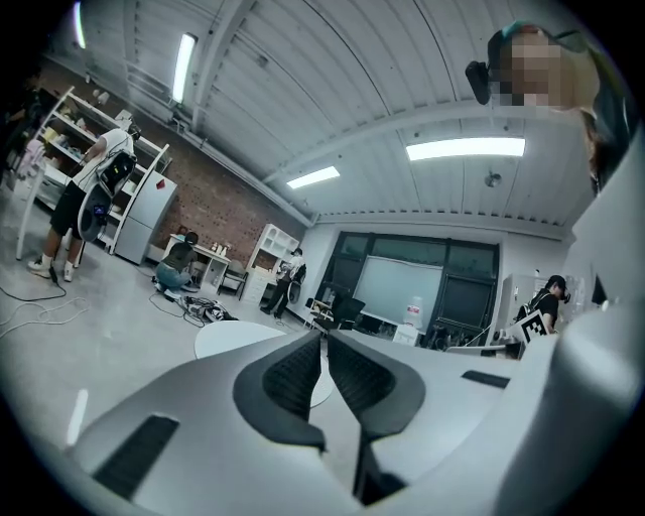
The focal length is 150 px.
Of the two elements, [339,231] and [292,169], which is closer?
[292,169]

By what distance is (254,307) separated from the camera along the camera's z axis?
2.977m

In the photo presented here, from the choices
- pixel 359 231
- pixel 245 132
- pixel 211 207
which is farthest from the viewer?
pixel 359 231

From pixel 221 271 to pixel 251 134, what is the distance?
8.990 ft

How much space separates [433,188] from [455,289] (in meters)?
1.713

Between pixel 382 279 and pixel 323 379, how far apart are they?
2.891 meters

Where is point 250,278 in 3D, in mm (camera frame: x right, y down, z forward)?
(-1573, 437, 3079)

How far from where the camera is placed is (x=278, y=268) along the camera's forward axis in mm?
3867

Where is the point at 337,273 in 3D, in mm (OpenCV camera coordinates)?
(346, 389, 3846)

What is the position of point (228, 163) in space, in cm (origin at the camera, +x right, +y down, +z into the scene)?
(-194.9, -194.3, 252.4)

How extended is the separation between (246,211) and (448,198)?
4.072m

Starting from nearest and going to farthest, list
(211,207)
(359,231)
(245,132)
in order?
(245,132) < (211,207) < (359,231)

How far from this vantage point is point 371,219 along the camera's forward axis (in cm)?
324.3

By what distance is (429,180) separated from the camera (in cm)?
183.7

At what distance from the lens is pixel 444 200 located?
6.595 feet

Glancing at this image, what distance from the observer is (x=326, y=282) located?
3.875 meters

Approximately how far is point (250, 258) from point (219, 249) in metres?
0.783

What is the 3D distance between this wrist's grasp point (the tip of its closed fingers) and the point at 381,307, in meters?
3.110

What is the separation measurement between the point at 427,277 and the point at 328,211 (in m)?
2.865

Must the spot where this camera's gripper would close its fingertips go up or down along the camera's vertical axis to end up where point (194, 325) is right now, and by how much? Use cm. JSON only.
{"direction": "down", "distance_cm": 69.0}

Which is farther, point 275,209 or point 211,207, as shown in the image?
point 275,209

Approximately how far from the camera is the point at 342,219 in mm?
3798

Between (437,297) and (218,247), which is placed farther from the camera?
(218,247)

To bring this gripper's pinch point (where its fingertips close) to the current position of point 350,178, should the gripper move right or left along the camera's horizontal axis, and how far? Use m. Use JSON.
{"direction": "right", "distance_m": 0.471}

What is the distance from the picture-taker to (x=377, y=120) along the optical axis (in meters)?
1.337

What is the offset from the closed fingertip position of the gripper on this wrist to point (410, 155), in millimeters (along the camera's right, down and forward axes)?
(918, -1148, 1198)

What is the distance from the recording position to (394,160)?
1802 mm
